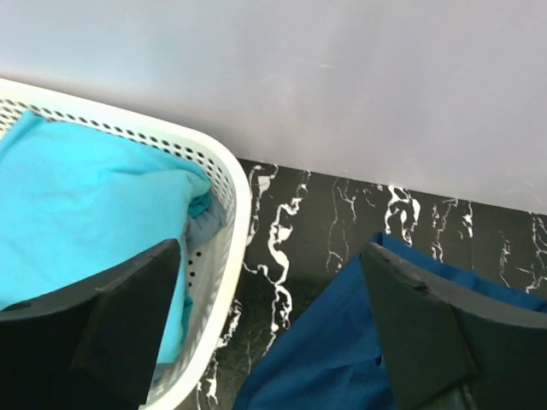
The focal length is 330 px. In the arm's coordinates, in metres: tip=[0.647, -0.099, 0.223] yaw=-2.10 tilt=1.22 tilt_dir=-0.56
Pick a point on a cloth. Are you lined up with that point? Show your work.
Cloth: at (91, 196)
Spot straight below the gripper: (252, 295)
Offset right in the image ≈ -0.146 m
Offset up in the image ≈ 0.074 m
Image right, in the arm's axes = (cos(yaw), sin(yaw)) = (cos(-2.10), sin(-2.10)) = (-0.505, -0.863)
Image up, in the arm's axes = (-sin(yaw), cos(yaw)) = (0.863, -0.505)
Move = offset right × image right + offset up × image up = -0.146 × (-0.505, -0.863) + 0.074 × (0.863, -0.505) = (0.138, 0.089) m
New position = tip + move = (0.647, -0.099) + (0.138, 0.089) = (0.785, -0.010) m
Length of the move = √(0.138² + 0.089²) = 0.164 m
Lined up (within 0.02 m)? 0.164 ≥ 0.02, so no
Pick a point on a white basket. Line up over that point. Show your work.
White basket: at (179, 379)
Spot straight below the gripper: (252, 295)
Offset right in the image ≈ -0.053 m
Offset up in the image ≈ -0.068 m
Image right, in the arm's axes = (cos(yaw), sin(yaw)) = (cos(-2.10), sin(-2.10)) = (-0.505, -0.863)
Image up, in the arm's axes = (-sin(yaw), cos(yaw)) = (0.863, -0.505)
Move = offset right × image right + offset up × image up = -0.053 × (-0.505, -0.863) + (-0.068) × (0.863, -0.505) = (-0.032, 0.080) m
New position = tip + move = (0.647, -0.099) + (-0.032, 0.080) = (0.615, -0.019) m
Length of the move = √((-0.032)² + 0.080²) = 0.086 m
Lined up before the move (within 0.02 m)? 0.086 ≥ 0.02, so no
